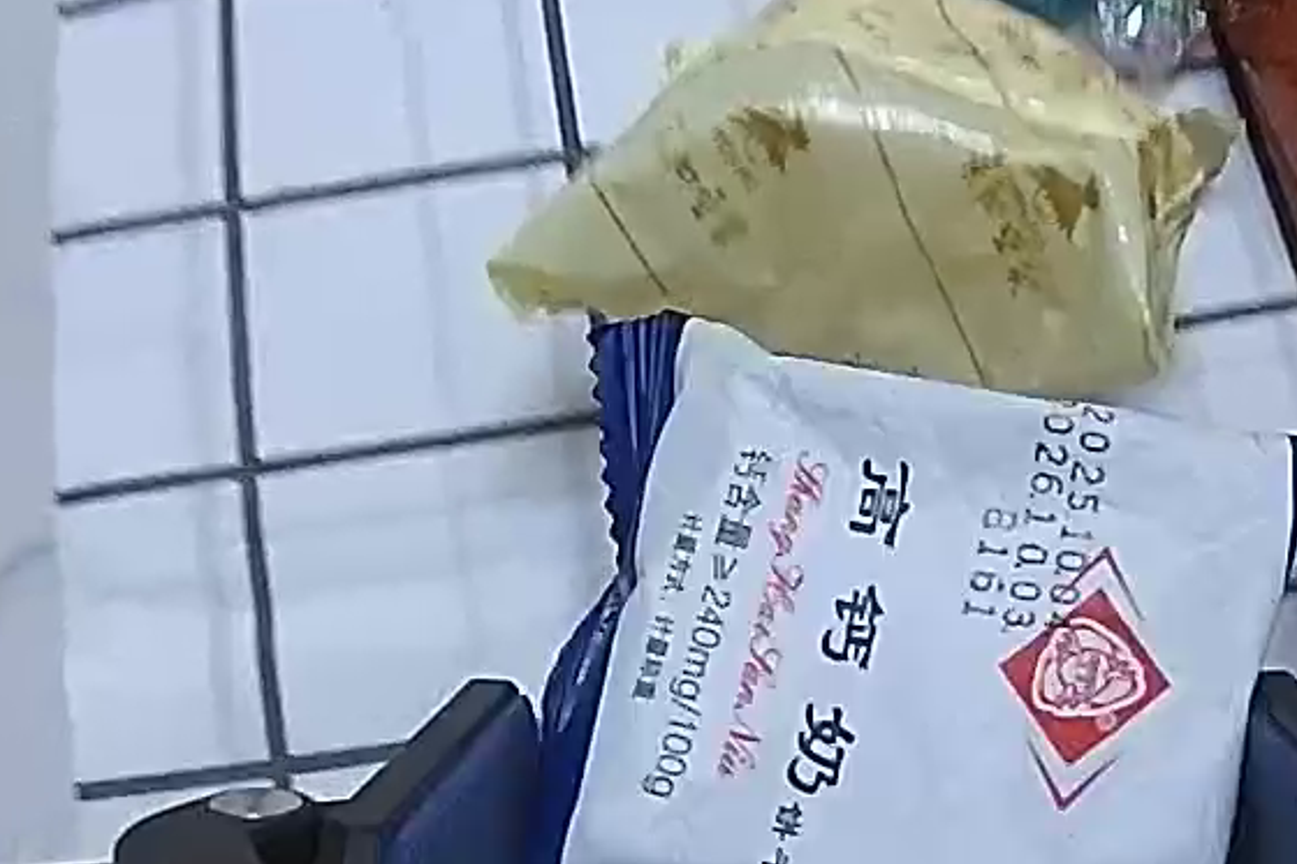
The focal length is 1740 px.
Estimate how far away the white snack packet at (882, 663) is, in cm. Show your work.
Actual size ≈ 5.2 cm
Edge pixels: (622, 601), (1244, 749)
Size in the image = √((1244 − 622)² + (749 − 601)²) = 639 px
Distance from the camera = focal length × actual size / size in the image = 1740 × 5.2 / 639 = 14.2 cm
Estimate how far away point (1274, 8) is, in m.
0.224
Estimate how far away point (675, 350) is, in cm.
15.5
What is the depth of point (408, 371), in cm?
21.3
